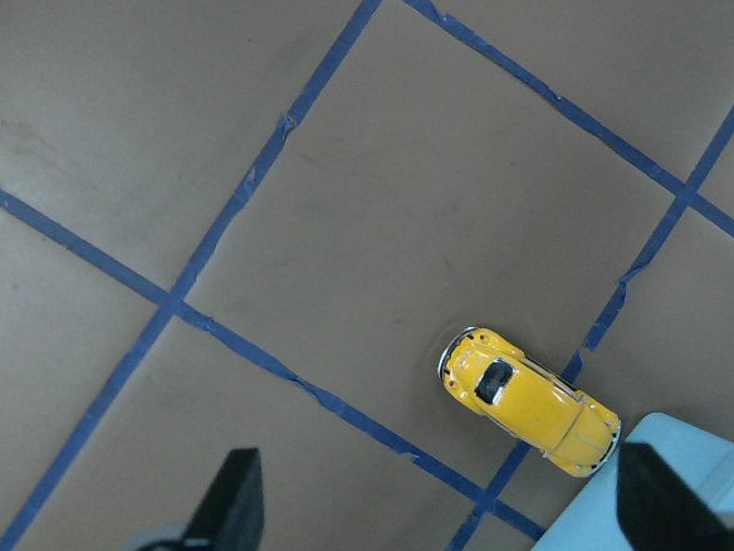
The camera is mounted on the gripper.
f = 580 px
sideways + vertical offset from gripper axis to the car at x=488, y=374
right 0.044 m, down 0.033 m
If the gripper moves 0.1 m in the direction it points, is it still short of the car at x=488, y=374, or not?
yes
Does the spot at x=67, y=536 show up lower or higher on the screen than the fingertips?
lower
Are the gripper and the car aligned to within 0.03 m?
no
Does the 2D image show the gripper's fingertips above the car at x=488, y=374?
no
